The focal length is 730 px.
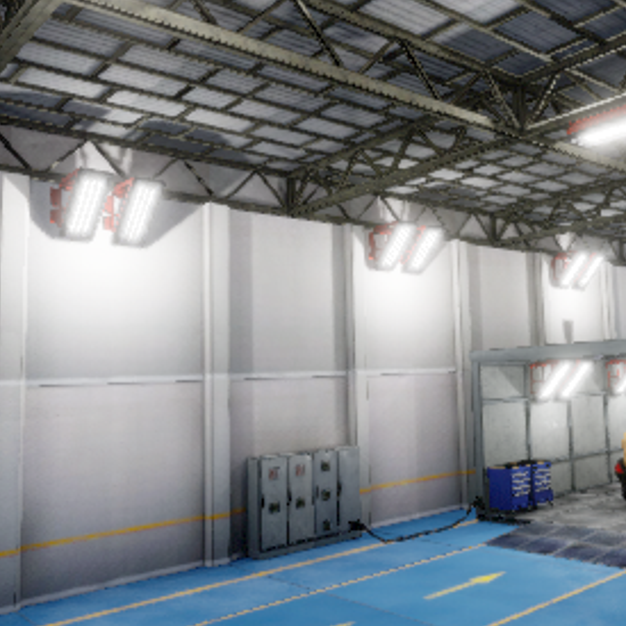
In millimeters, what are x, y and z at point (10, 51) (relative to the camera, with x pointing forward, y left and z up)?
(9892, 3538, 3220)

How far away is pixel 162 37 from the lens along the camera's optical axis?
1187 cm

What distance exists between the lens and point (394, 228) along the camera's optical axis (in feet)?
63.7

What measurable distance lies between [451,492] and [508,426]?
9.03 ft

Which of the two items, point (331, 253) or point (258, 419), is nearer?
point (258, 419)

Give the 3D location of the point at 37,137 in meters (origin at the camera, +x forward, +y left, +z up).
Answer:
(15.87, 5.18, 3.48)

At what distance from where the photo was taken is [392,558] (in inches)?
623

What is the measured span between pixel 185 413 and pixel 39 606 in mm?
4367

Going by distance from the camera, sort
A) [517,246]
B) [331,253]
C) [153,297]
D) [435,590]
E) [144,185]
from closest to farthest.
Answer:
[435,590]
[144,185]
[153,297]
[331,253]
[517,246]

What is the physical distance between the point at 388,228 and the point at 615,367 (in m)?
9.43

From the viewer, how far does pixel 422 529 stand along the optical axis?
1864 cm

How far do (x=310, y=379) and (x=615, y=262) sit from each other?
14.8 metres

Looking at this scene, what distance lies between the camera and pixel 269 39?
38.5 ft

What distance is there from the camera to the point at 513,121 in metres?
12.5

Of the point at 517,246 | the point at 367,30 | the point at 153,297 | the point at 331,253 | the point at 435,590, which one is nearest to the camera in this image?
the point at 367,30

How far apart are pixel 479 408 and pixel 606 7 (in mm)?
11644

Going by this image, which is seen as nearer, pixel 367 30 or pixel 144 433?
pixel 367 30

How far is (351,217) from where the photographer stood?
786 inches

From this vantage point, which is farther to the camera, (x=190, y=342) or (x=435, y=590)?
(x=190, y=342)

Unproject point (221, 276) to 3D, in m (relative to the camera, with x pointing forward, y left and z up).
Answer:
(17.41, 1.87, 0.85)

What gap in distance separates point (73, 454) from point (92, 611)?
119 inches

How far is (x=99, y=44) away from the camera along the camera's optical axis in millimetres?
12226

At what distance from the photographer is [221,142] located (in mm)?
16772
